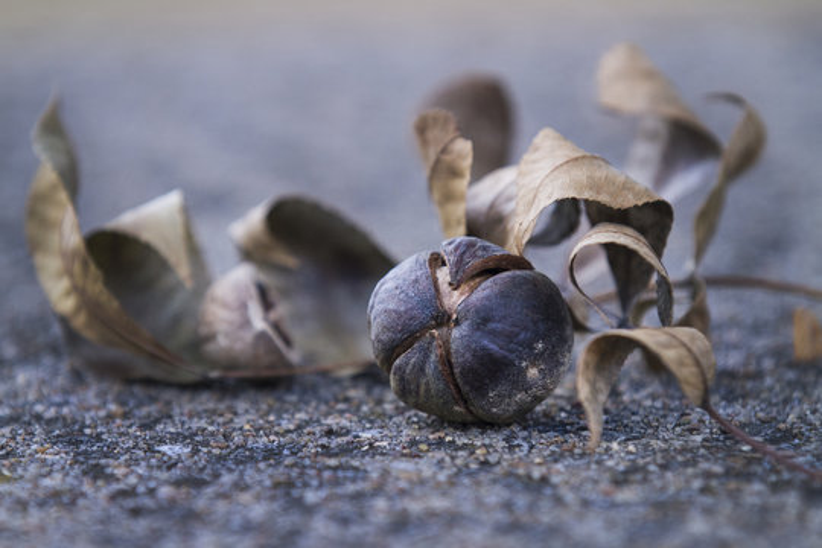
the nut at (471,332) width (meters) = 0.029
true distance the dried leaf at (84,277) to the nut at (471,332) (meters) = 0.067
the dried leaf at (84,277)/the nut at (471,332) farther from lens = dried leaf
